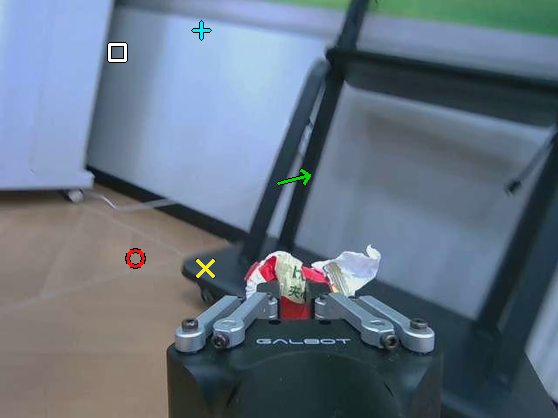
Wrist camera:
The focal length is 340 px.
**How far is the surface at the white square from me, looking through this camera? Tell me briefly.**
Estimated at 131.1 cm.

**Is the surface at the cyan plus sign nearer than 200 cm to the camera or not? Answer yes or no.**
yes

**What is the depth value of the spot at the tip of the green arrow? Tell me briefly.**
I'd say 91.9 cm.

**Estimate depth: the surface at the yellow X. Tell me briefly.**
It's about 70.3 cm away.

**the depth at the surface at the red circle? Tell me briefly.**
85.1 cm or so.

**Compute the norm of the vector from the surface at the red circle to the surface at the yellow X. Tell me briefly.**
It comes to 25.3 cm.

